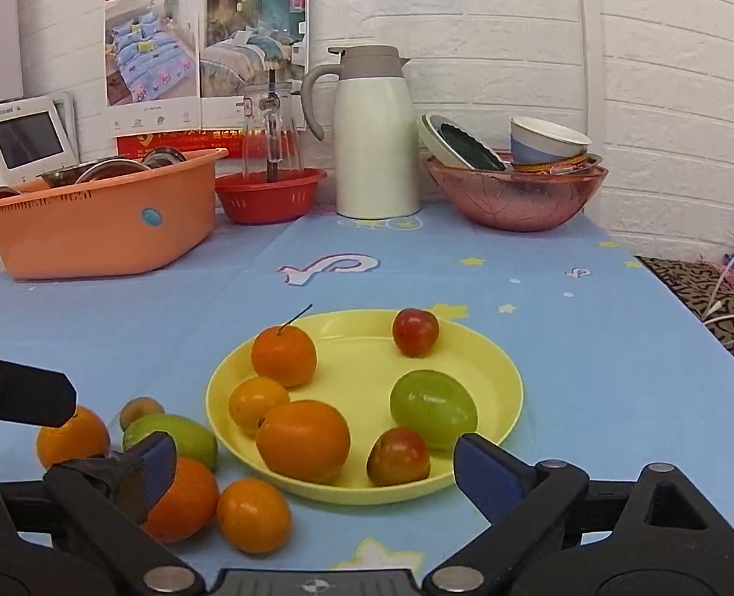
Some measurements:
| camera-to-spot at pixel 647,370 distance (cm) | 30.7 |
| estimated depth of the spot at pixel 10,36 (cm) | 66.5 |
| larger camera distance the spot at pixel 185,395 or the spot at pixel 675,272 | spot at pixel 675,272 |
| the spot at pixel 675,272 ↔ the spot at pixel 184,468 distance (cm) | 77.3 |
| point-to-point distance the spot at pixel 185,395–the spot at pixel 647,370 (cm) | 31.8 |
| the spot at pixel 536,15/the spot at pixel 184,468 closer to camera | spot at pixel 184,468 |
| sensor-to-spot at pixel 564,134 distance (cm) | 60.4 |
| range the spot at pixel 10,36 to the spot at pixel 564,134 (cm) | 99.1 |
